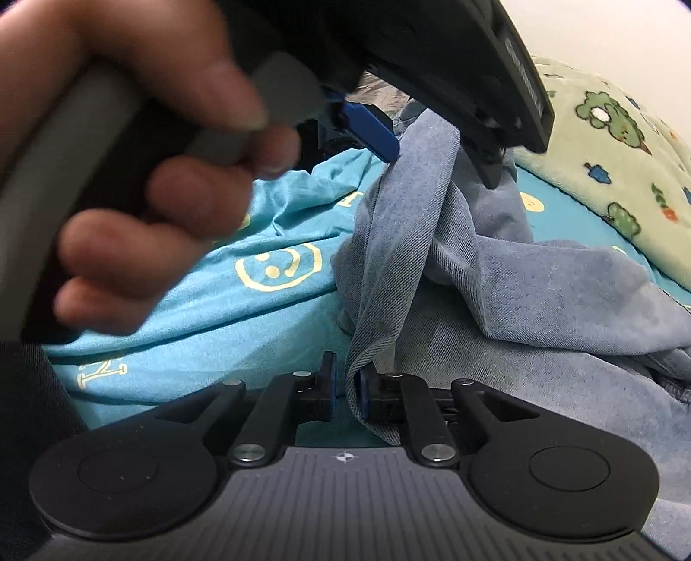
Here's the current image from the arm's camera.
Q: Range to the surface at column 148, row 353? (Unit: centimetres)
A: I'd estimate 19.5 centimetres.
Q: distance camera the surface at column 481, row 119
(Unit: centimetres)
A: Approximately 10.2 centimetres.
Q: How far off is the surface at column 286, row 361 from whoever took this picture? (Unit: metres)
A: It's 0.204 metres away.
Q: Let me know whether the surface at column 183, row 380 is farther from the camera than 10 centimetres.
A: Yes
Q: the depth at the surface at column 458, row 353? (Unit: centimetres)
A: 16.2 centimetres.
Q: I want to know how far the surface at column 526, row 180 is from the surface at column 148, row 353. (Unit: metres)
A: Just about 0.601 metres.
